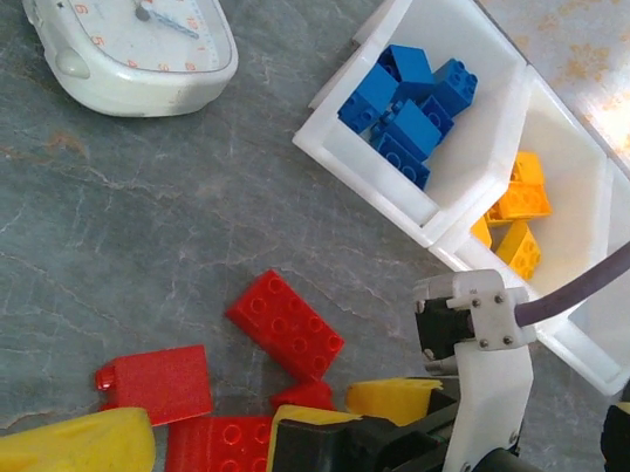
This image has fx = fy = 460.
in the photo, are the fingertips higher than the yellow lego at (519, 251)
no
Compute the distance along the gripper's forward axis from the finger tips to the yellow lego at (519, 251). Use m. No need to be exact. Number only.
0.28
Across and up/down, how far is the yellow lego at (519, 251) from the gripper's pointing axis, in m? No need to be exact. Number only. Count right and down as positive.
0.12, 0.09
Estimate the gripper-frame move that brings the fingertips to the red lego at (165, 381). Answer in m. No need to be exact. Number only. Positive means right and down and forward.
-0.09, 0.07, 0.09
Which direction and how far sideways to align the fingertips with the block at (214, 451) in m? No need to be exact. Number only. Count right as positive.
-0.08
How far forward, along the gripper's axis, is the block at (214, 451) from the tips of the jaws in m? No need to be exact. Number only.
0.09
